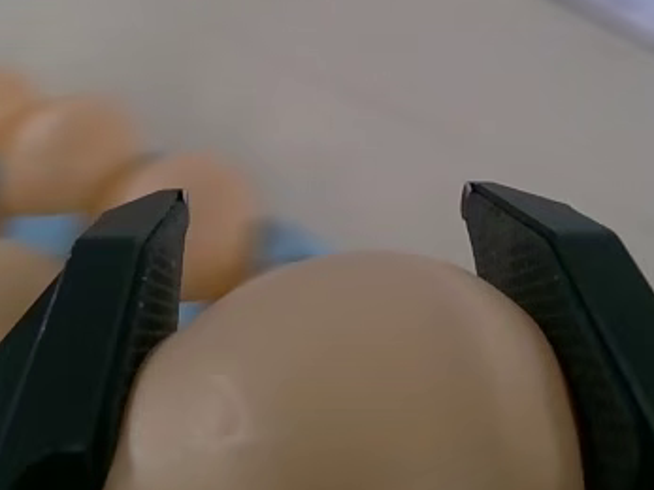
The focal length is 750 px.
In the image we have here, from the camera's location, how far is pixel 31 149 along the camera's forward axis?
0.686 feet

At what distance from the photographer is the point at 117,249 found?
0.076 m

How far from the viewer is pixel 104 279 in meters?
0.073

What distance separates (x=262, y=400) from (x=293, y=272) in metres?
0.016

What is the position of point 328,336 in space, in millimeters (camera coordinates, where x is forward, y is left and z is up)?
(68, 0, -8)

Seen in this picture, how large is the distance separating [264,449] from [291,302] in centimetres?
1.5

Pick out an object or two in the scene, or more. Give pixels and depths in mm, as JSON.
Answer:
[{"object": "egg", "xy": [334, 447], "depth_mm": 62}]

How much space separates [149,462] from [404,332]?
0.080 ft

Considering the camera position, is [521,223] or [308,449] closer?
[308,449]

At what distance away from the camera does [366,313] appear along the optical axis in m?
0.070

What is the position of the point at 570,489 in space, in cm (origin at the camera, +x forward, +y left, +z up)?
(6.5, -2.0, -2.0)

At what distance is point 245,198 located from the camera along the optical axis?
19.8 cm

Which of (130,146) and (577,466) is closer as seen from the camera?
(577,466)

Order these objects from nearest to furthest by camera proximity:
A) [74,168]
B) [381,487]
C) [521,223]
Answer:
1. [381,487]
2. [521,223]
3. [74,168]

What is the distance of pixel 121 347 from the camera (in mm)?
67

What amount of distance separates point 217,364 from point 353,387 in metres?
0.012

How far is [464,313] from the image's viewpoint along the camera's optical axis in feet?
0.231

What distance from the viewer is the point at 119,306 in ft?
0.230
